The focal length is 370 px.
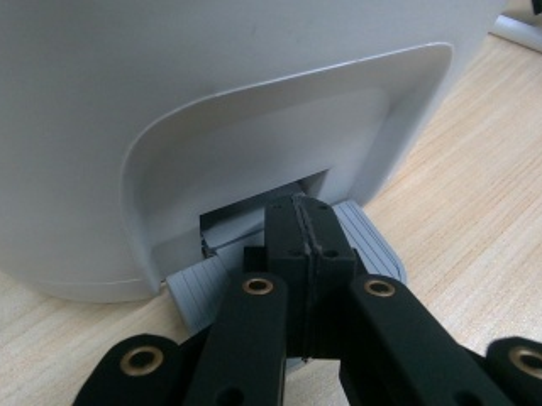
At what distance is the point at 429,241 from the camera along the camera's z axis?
138mm

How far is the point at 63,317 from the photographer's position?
0.11 m

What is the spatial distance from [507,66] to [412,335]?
22.8 cm

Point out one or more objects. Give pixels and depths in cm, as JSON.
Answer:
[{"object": "grey pedal", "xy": [373, 242], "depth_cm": 10.1}]

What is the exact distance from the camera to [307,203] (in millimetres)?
97

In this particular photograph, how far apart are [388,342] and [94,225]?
5.5 centimetres

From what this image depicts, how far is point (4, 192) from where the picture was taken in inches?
2.30

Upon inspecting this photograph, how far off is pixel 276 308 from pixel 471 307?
9.1 cm

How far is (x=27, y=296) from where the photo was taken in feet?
0.36

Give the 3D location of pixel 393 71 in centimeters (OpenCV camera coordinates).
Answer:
(2.5, -2.7, 7.5)

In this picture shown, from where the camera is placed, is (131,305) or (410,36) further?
(131,305)

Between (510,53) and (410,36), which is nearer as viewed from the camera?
(410,36)

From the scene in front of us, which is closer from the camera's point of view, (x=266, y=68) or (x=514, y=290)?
(x=266, y=68)

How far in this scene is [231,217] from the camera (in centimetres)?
10.7

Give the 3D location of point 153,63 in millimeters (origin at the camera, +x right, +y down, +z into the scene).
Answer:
(-15, -17, 45)

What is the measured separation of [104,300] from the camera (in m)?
0.10

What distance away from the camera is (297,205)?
0.10 meters

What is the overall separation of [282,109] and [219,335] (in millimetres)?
45
